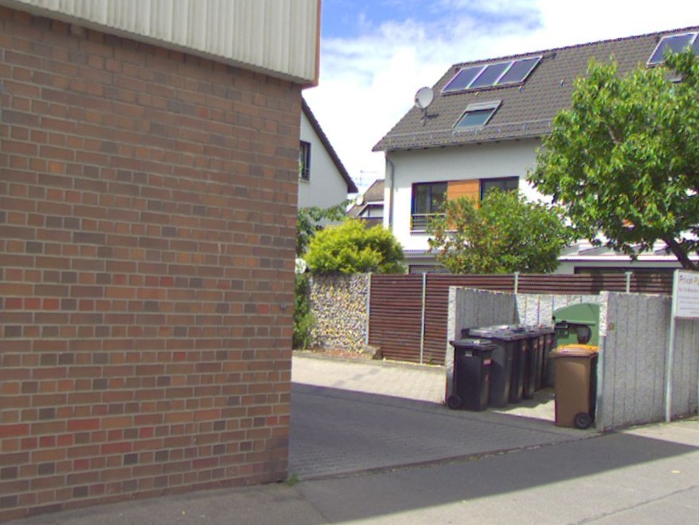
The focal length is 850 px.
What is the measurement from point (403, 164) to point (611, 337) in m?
21.2

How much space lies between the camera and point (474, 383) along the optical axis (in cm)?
1152

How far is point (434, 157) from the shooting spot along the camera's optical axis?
100ft

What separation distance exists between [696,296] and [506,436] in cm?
393

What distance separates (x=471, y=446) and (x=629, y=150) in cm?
818

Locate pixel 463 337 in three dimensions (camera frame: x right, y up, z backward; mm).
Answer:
(1583, -984, -11575)

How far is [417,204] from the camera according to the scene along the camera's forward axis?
31.0 metres

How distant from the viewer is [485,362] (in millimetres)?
11503

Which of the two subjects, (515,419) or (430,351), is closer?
(515,419)

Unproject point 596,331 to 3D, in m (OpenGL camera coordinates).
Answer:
(3.23, -0.87, -11.45)

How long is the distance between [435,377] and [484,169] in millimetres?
15587

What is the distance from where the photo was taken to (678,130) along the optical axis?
579 inches

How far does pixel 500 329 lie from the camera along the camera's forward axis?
11887 millimetres

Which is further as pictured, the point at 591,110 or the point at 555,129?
the point at 555,129

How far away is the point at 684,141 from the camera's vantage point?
14592 millimetres

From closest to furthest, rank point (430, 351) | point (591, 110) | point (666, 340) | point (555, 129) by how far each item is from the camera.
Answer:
point (666, 340), point (591, 110), point (555, 129), point (430, 351)

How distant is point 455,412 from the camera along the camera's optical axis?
430 inches

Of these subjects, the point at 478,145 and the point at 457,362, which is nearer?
the point at 457,362

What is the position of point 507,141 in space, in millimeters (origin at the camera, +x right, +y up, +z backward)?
(5317, 3842, -29238)

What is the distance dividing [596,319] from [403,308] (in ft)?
23.3

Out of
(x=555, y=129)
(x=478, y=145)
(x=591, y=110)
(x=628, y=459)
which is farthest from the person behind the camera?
(x=478, y=145)

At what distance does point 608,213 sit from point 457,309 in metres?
4.92

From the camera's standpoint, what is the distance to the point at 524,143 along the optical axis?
28.9 metres
